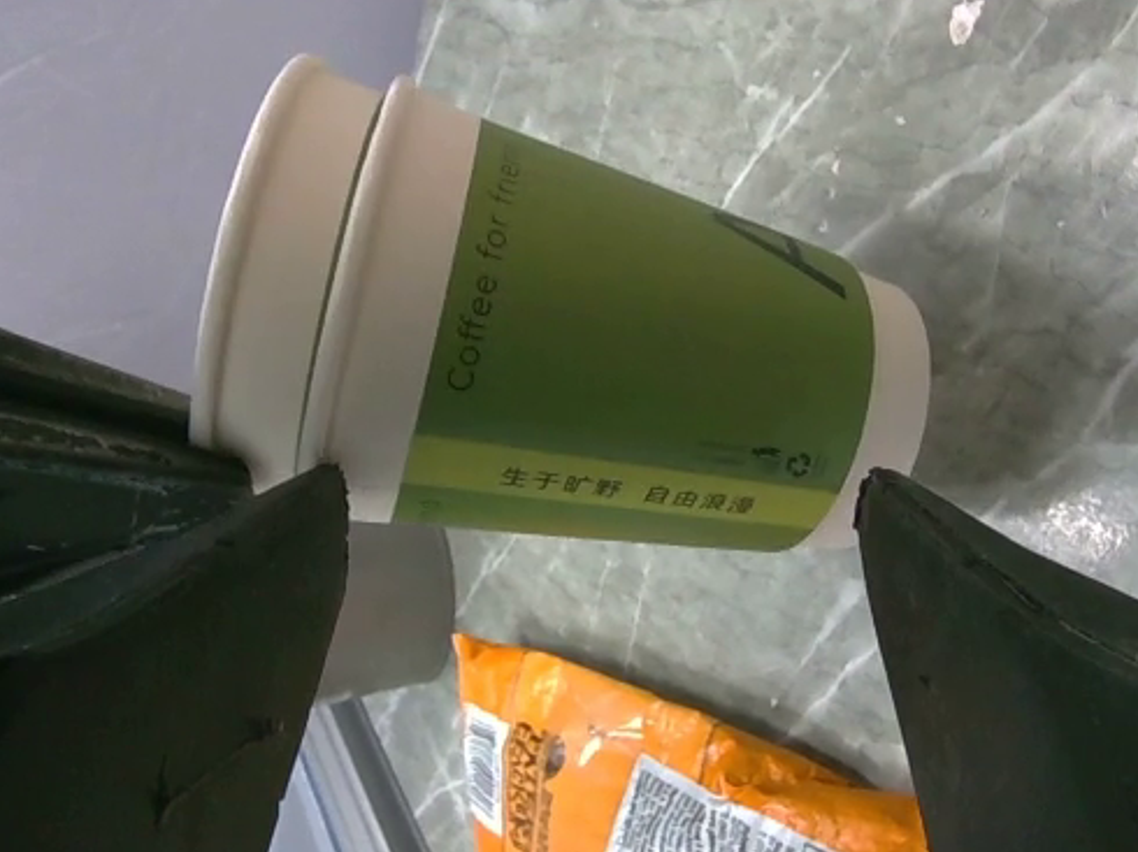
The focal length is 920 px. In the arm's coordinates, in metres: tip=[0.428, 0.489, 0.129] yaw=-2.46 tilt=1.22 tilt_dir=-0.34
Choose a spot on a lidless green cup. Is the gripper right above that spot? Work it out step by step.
Lidless green cup: pixel (526, 340)
Where the gripper would land: (727, 476)
Error right in the image ≈ -0.004 m
Error up in the image ≈ 0.022 m
Image right, in the arm's axes = (cos(yaw), sin(yaw)) = (cos(-2.46), sin(-2.46)) = (-0.777, -0.630)
Image up, in the arm's axes = (-sin(yaw), cos(yaw)) = (0.630, -0.777)
Move = error right × image right + error up × image up = -0.004 × (-0.777, -0.630) + 0.022 × (0.630, -0.777) = (0.017, -0.015) m
New position = tip + move = (0.428, 0.489) + (0.017, -0.015) = (0.445, 0.474) m
Length of the move = √(0.017² + (-0.015)²) = 0.023 m
Lined up (within 0.02 m)? 0.023 ≥ 0.02, so no
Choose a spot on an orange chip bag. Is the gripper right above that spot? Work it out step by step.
Orange chip bag: pixel (630, 813)
Where the gripper would land: (727, 476)
Error right in the image ≈ -0.100 m
Error up in the image ≈ -0.106 m
Image right, in the arm's axes = (cos(yaw), sin(yaw)) = (cos(-2.46), sin(-2.46)) = (-0.777, -0.630)
Image up, in the arm's axes = (-sin(yaw), cos(yaw)) = (0.630, -0.777)
Move = error right × image right + error up × image up = -0.100 × (-0.777, -0.630) + (-0.106) × (0.630, -0.777) = (0.011, 0.145) m
New position = tip + move = (0.428, 0.489) + (0.011, 0.145) = (0.439, 0.634) m
Length of the move = √(0.011² + 0.145²) = 0.145 m
Lined up (within 0.02 m)? 0.145 ≥ 0.02, so no
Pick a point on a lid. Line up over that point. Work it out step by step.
Lid: pixel (275, 258)
Where the gripper would land: (727, 476)
Error right in the image ≈ -0.014 m
Error up in the image ≈ 0.033 m
Image right, in the arm's axes = (cos(yaw), sin(yaw)) = (cos(-2.46), sin(-2.46)) = (-0.777, -0.630)
Image up, in the arm's axes = (-sin(yaw), cos(yaw)) = (0.630, -0.777)
Move = error right × image right + error up × image up = -0.014 × (-0.777, -0.630) + 0.033 × (0.630, -0.777) = (0.032, -0.017) m
New position = tip + move = (0.428, 0.489) + (0.032, -0.017) = (0.460, 0.472) m
Length of the move = √(0.032² + (-0.017)²) = 0.036 m
Lined up already (within 0.02 m)? 0.036 ≥ 0.02, so no
